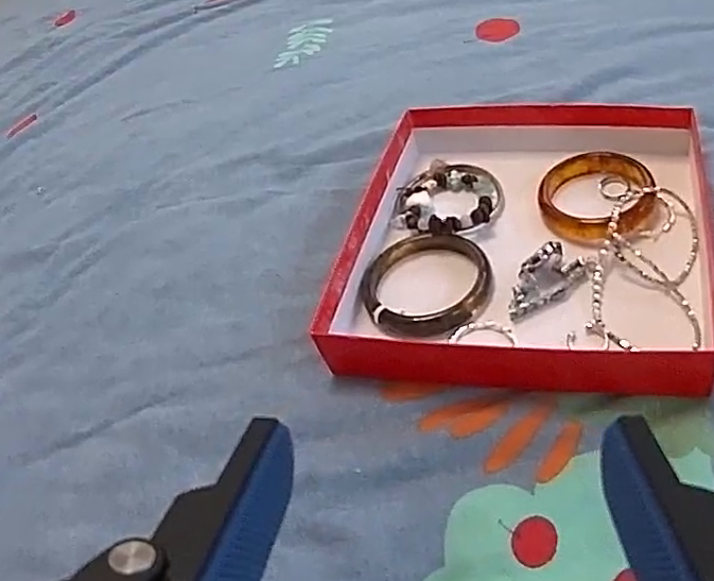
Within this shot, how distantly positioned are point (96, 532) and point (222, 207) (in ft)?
0.819

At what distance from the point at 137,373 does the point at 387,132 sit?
259mm

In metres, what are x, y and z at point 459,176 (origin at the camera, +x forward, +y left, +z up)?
(0.434, -0.069, 0.077)

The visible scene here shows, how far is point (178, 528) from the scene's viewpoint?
0.087 metres

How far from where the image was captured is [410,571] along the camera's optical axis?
27.7 centimetres

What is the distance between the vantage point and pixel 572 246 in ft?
1.229

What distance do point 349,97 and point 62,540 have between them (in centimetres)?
41.2

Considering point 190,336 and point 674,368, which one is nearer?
point 674,368

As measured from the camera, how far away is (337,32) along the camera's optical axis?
0.647 meters

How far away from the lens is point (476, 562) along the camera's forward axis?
27.0 cm

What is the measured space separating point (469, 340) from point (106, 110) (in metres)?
0.496

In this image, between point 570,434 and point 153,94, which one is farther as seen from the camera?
point 153,94

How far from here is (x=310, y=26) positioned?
67.2cm

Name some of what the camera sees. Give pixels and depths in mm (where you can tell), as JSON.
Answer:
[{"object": "dark bangle", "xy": [425, 287]}, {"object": "silver clip", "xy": [547, 282], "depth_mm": 360}, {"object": "amber bangle", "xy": [563, 202]}, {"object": "red shallow box", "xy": [351, 287], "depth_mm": 374}, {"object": "beaded bracelet", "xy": [454, 202]}]

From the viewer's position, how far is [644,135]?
40.0 centimetres

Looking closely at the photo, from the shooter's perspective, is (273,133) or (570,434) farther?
(273,133)

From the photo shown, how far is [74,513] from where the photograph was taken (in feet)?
1.112

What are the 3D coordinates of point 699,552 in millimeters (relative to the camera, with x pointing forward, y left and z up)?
(73, -44, -36)
